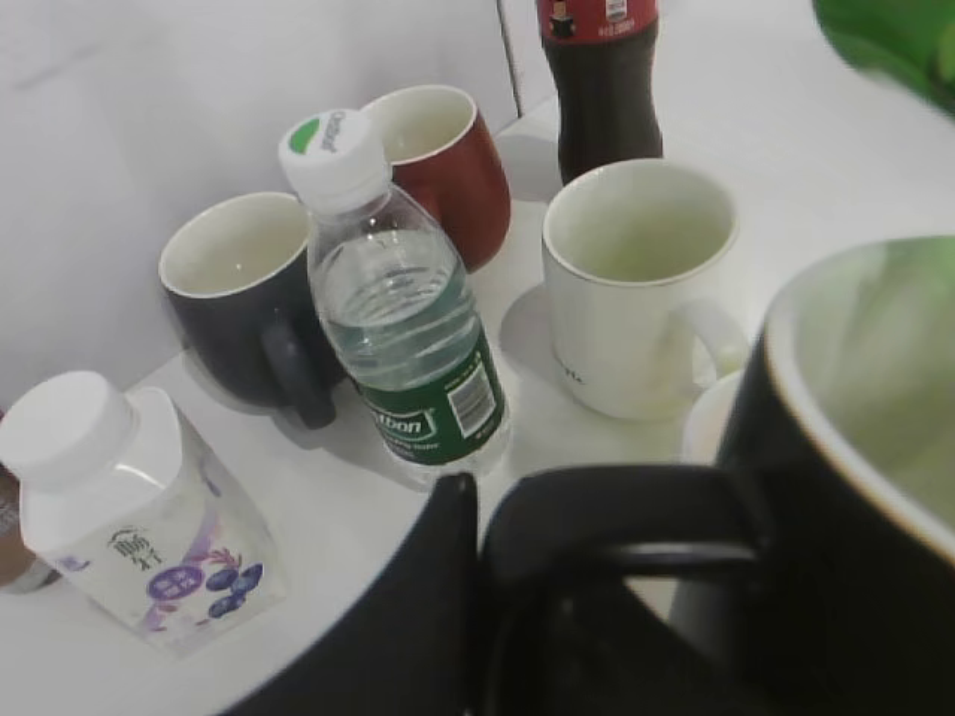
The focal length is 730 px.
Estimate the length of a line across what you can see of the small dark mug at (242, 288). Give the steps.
Actual size ≈ 10.9 cm
Edges: (222, 201), (270, 407)
Apparent size = √((270 − 222)² + (407 − 201)²) = 212 px
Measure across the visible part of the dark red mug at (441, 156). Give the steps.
Actual size ≈ 11.0 cm
Edges: (412, 88), (488, 261)
Apparent size = √((488 − 412)² + (261 − 88)²) = 189 px
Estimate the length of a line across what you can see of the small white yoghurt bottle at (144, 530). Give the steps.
Actual size ≈ 12.5 cm
Edges: (32, 390), (226, 632)
Apparent size = √((226 − 32)² + (632 − 390)²) = 310 px
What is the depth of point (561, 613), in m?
0.078
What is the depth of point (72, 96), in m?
0.341
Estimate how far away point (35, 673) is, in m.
0.315
